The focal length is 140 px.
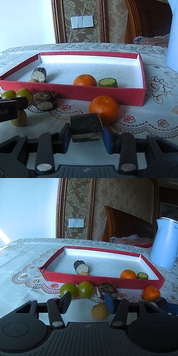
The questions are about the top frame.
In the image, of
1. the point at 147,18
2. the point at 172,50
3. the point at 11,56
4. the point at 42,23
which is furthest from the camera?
the point at 147,18

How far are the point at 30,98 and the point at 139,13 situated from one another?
1227mm

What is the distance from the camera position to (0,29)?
818 mm

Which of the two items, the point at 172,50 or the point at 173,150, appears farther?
the point at 172,50

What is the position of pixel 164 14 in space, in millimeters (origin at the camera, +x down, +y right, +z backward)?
(-813, 815, -1236)

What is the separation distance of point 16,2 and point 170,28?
1.512m

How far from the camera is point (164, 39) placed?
108.1 cm

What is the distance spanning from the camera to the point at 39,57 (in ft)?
1.438

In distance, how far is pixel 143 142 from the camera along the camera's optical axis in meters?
0.084

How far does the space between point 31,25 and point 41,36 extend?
0.115m

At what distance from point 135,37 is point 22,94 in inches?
44.45

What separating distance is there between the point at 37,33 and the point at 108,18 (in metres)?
0.595

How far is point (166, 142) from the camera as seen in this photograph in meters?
0.073

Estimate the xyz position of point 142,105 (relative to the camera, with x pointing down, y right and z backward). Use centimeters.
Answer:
(2.6, 8.8, -22.5)

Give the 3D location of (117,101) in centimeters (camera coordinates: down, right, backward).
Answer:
(2.0, 4.7, -23.1)

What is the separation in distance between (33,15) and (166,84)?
3.127 ft

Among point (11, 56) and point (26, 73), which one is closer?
point (26, 73)

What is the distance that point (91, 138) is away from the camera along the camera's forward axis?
134mm

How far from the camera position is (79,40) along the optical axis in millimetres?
1040

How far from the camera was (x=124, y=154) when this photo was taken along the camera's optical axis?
2.66 inches

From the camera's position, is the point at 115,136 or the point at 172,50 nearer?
the point at 115,136

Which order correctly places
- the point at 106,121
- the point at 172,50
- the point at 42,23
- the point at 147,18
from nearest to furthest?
the point at 106,121, the point at 172,50, the point at 42,23, the point at 147,18

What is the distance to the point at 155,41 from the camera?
40.11 inches
